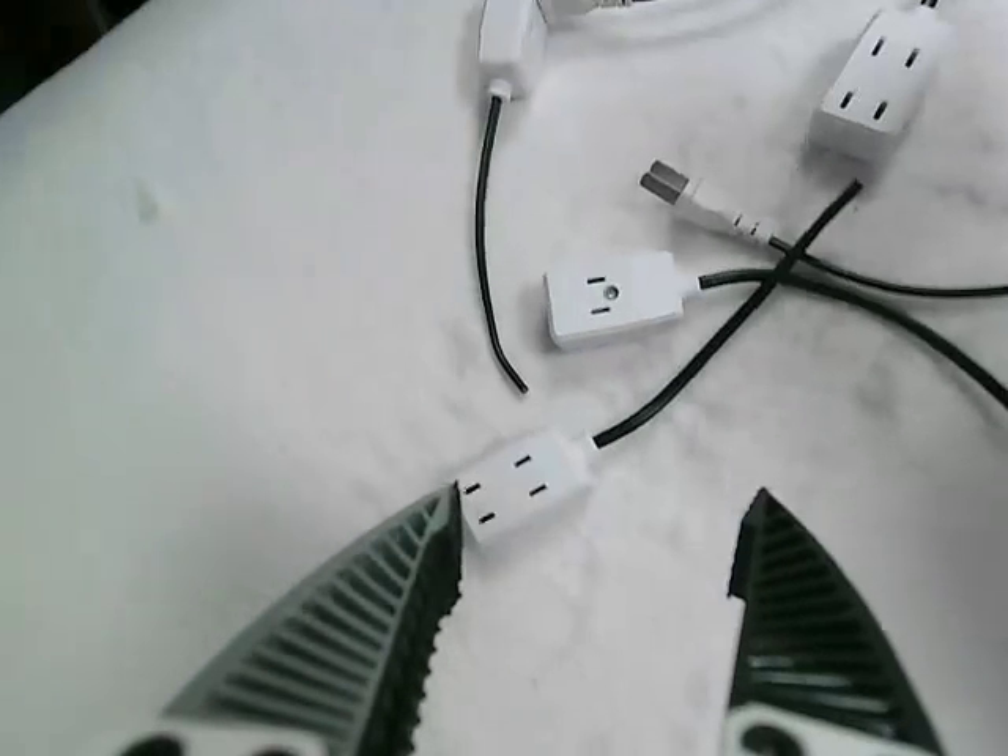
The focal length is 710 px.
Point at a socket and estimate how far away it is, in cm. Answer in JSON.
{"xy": [526, 487], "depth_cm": 27.9}
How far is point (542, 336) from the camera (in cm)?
28.8
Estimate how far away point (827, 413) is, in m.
0.251
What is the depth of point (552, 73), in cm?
31.0
